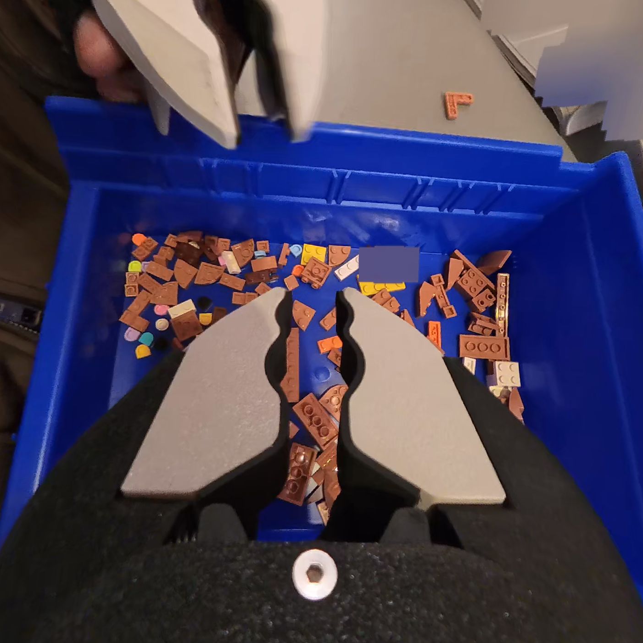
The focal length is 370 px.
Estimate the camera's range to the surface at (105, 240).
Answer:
20.3 centimetres
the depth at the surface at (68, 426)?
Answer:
17.3 centimetres
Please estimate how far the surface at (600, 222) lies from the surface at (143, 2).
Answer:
22.3 centimetres
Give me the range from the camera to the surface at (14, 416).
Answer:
18.4 centimetres
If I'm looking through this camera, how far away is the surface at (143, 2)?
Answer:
9.5 centimetres
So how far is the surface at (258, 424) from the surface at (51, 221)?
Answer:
21.5 centimetres
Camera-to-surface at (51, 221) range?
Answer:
21.3 centimetres
